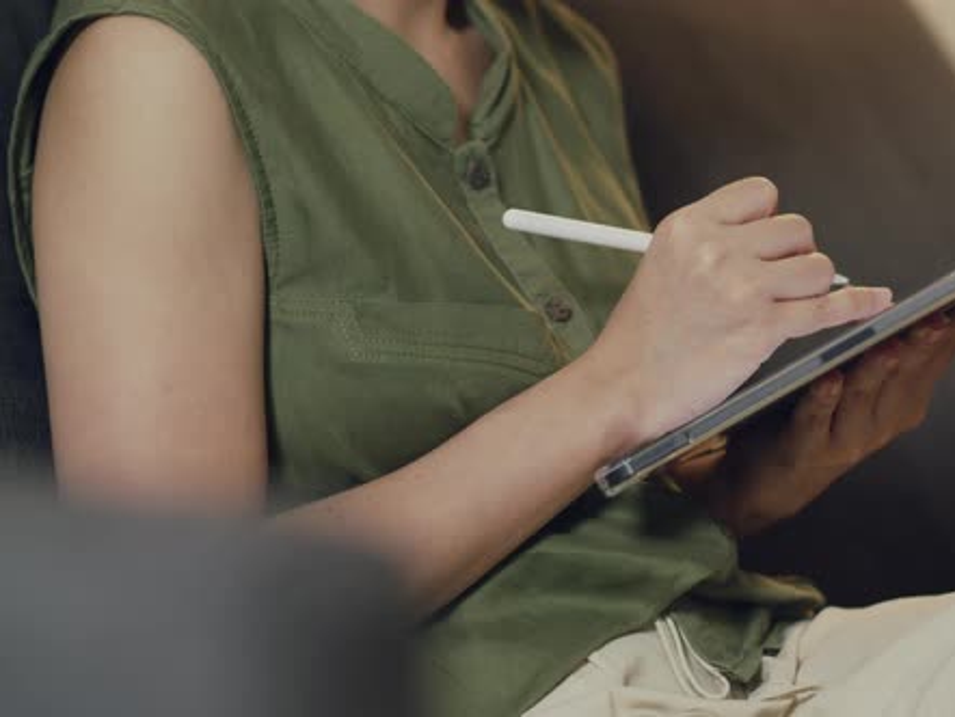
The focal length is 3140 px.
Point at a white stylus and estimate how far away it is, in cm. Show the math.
Location: (586, 232)
Edge pixels: (504, 214), (845, 279)
Apparent size = sqrt((845 - 504)^2 + (279 - 214)^2) = 347 px
True size ≈ 13.0 cm
Distance = focal length * true size / apparent size = 3140 * 13.0 / 347 = 117.6 cm
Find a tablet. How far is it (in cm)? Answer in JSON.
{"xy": [893, 318], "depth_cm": 109.8}
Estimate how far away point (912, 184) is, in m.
1.70
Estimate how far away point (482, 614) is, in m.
1.16
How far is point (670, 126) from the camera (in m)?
1.59
